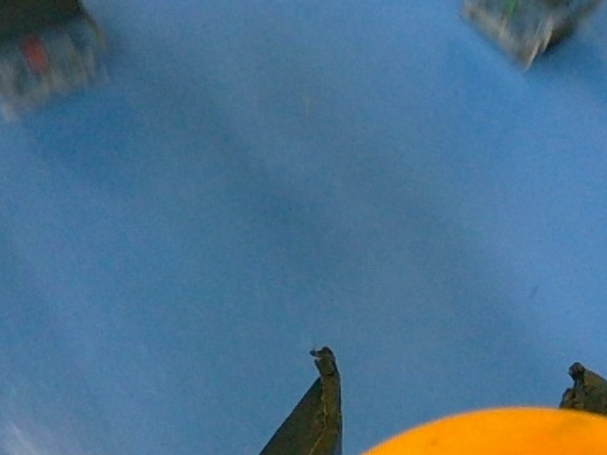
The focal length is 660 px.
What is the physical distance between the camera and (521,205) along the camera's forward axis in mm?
188

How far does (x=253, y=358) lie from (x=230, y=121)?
71mm

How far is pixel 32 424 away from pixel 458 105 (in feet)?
0.48

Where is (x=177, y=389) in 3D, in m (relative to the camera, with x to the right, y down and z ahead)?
(-0.029, 0.039, 0.161)

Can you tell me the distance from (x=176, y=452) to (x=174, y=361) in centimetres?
2.1

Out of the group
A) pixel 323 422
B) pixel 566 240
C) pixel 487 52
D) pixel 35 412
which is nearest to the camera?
pixel 323 422

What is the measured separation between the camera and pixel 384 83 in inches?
8.15

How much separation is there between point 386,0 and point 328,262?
0.325ft

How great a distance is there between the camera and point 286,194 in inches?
7.36

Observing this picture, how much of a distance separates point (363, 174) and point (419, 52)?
0.168 feet

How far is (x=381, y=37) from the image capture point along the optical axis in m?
0.22

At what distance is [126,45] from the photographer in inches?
8.25

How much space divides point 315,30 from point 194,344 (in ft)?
0.36

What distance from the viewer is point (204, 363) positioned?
0.16 meters

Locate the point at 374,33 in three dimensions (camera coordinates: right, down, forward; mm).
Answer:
(23, -63, 216)

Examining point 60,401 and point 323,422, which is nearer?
point 323,422

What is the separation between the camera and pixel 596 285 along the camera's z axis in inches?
6.98

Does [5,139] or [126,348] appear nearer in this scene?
[126,348]

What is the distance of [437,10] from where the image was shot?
0.22 meters

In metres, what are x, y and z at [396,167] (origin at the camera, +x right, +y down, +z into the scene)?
(0.027, -0.017, 0.192)

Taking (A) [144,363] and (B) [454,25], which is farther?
(B) [454,25]

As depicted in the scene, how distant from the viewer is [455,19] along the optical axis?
0.723ft

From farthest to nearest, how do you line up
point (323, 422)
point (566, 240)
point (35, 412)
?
point (566, 240) → point (35, 412) → point (323, 422)
